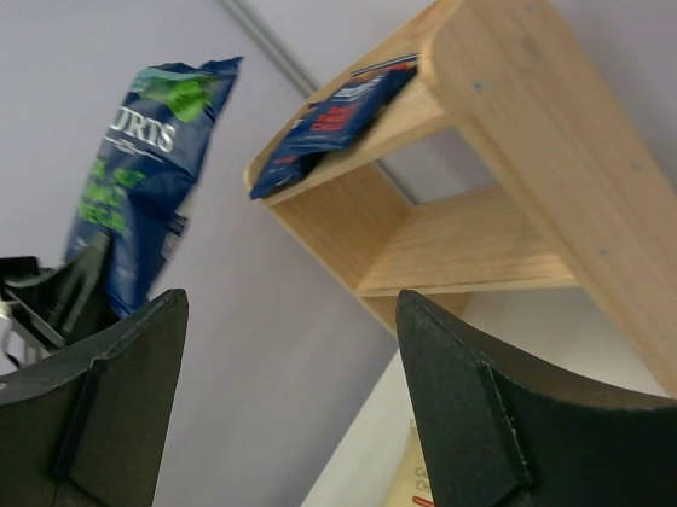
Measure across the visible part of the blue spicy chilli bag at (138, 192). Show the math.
True size ≈ 16.5 cm
Opposite edges: (107, 285), (183, 65)
Size in pixels = √((183 − 107)² + (285 − 65)²) = 233 px
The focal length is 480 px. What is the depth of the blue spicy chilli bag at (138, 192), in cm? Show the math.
Depth = focal length × true size / size in pixels = 480 × 16.5 / 233 = 34.0 cm
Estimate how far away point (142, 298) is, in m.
0.315
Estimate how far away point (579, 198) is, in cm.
45.4
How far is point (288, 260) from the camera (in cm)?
90.5
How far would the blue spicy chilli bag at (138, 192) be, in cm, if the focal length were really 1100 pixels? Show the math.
Depth = focal length × true size / size in pixels = 1100 × 16.5 / 233 = 77.9 cm
